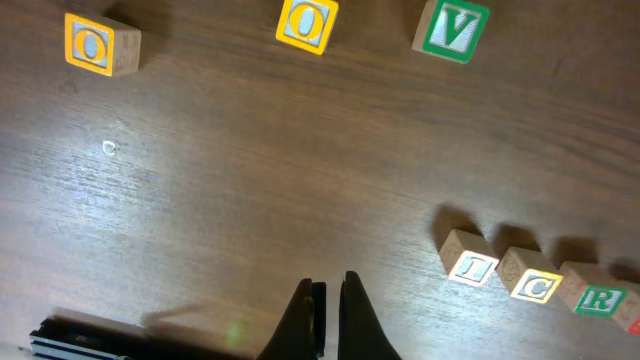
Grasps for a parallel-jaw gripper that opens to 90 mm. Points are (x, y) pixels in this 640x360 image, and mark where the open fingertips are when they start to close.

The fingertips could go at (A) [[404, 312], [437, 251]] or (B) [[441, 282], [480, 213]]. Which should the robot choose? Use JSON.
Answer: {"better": "B", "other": "finger_hits_object"}

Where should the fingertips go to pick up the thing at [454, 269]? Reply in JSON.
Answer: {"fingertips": [[446, 280], [483, 218]]}

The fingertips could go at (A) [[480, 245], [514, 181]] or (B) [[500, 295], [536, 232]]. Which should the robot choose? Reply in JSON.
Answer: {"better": "B", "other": "misses"}

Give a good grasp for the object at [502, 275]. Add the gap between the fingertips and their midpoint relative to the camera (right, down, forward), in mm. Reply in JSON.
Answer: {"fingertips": [[503, 296], [536, 233]], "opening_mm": 67, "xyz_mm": [169, 73, 274]}

